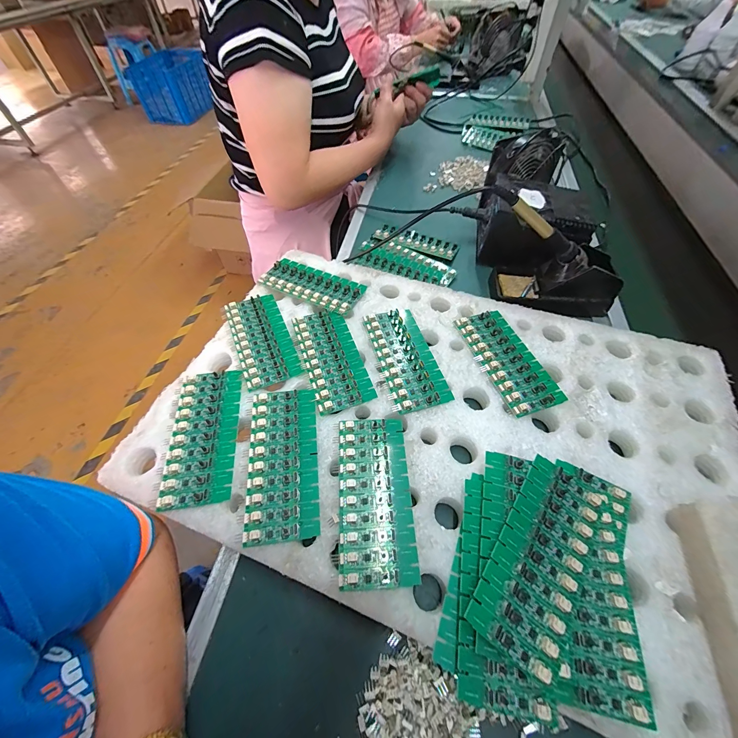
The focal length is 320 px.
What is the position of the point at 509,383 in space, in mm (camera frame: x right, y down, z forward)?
(149, 16, 340)

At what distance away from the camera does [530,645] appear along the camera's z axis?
0.201m

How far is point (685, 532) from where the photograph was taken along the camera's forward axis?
250 millimetres

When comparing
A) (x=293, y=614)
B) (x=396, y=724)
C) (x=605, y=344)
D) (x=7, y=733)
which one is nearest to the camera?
(x=7, y=733)

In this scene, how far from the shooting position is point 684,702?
20.6cm

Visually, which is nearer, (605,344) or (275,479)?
(275,479)

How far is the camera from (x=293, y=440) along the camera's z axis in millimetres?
301

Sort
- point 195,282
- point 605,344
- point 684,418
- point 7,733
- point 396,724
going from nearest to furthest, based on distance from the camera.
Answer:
point 7,733 → point 396,724 → point 684,418 → point 605,344 → point 195,282

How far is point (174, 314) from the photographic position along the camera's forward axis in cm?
159.7

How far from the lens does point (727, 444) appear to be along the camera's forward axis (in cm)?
30.0

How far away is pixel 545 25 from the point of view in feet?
2.644

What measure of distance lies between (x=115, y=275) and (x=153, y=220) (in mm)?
455

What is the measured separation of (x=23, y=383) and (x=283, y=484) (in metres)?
1.672

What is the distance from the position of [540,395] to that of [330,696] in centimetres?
31.2

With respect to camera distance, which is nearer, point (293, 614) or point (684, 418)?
point (293, 614)

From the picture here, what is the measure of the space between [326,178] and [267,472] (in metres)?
0.559

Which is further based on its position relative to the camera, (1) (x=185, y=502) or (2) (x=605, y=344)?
(2) (x=605, y=344)

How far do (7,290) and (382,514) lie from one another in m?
2.441

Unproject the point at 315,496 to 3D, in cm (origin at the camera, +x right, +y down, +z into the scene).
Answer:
(-4.6, 11.1, 27.9)

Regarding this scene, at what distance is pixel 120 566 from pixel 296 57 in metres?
0.703

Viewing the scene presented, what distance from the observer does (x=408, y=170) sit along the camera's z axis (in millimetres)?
706

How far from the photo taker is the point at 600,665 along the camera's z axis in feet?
0.684

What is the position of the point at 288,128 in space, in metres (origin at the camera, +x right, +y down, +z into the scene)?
(-0.132, -0.393, 0.522)
